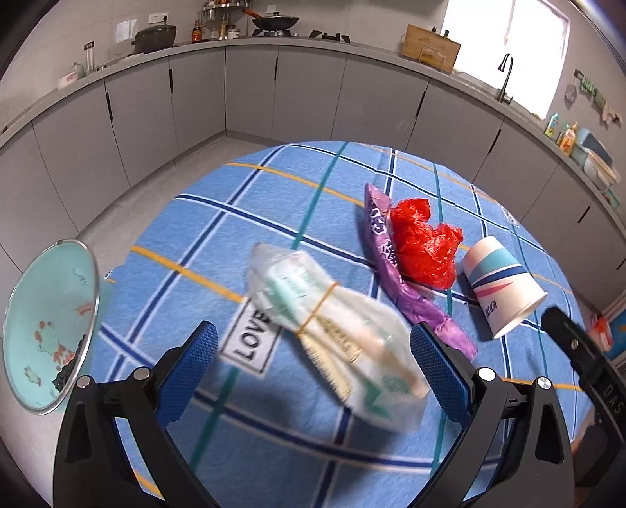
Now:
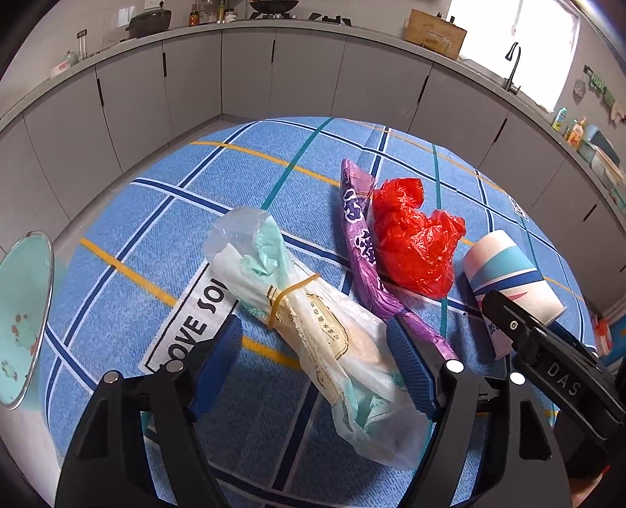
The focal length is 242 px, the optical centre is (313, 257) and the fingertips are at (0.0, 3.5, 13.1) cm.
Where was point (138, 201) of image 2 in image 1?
[189, 214]
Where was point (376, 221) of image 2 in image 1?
[395, 233]
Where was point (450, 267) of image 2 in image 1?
[453, 265]
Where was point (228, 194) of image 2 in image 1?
[273, 211]
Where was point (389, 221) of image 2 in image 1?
[406, 232]
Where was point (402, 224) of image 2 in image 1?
[416, 235]
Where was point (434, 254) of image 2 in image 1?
[441, 255]
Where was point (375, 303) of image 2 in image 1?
[399, 294]
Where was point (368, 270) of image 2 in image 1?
[393, 269]
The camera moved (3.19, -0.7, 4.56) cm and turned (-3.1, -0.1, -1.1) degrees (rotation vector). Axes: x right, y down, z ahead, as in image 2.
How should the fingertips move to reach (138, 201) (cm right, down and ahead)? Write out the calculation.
In image 1: (189, 214)
Lens distortion: too large to triangulate
Depth by eye ≈ 16.4 cm
Right of the camera ≈ -15.1 cm
Down from the camera ≈ -4.8 cm
Offset = (right, down, depth) - fingertips = (-15.1, -4.8, 16.4) - (0.0, 3.5, 13.1) = (-15.1, -8.3, 3.3) cm
Between the fingers? no
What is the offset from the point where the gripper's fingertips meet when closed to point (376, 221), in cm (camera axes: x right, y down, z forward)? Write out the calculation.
In image 1: (395, 233)
Lens distortion: too large to triangulate
Depth by eye ≈ 16.7 cm
Right of the camera ≈ 4.5 cm
Down from the camera ≈ -2.6 cm
Offset = (right, down, depth) - fingertips = (4.5, -2.6, 16.7) - (0.0, 3.5, 13.1) = (4.5, -6.1, 3.6) cm
Between the fingers? no
